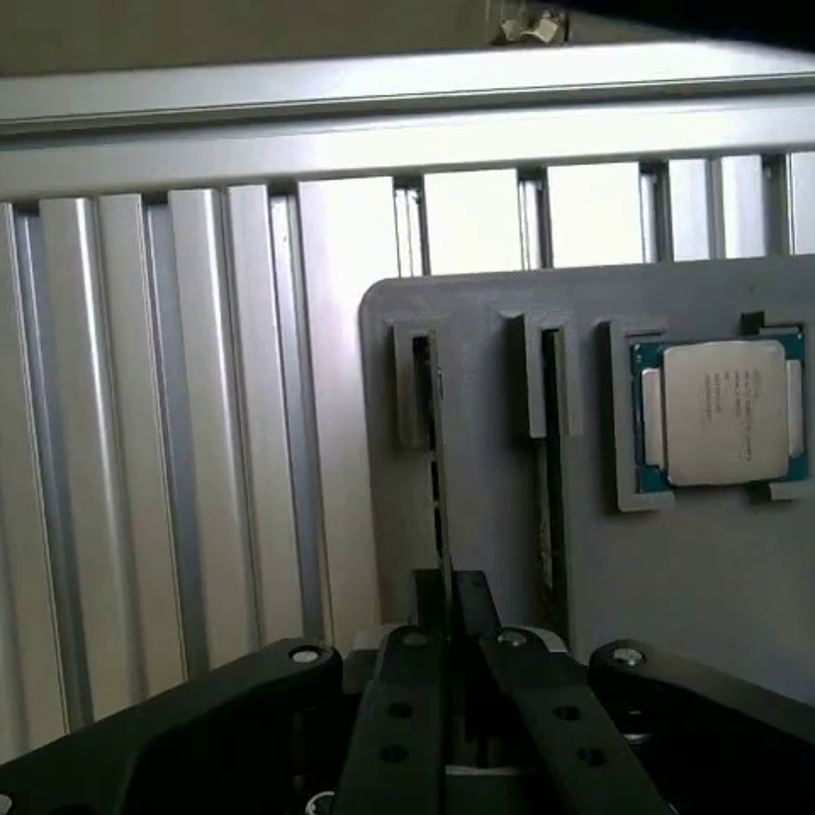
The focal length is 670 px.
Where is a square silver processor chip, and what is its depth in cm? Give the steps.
Pixel: (724, 394)
Endpoints: (719, 341), (729, 483)
Span in the image = sqrt((729 - 719)**2 + (483 - 341)**2) = 142 px
True span ~ 4.2 cm
Depth = focal length * true span / span in the image = 670 * 4.2 / 142 = 19.8 cm
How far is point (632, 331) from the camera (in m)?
0.197
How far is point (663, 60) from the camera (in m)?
0.212
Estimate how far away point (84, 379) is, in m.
0.211
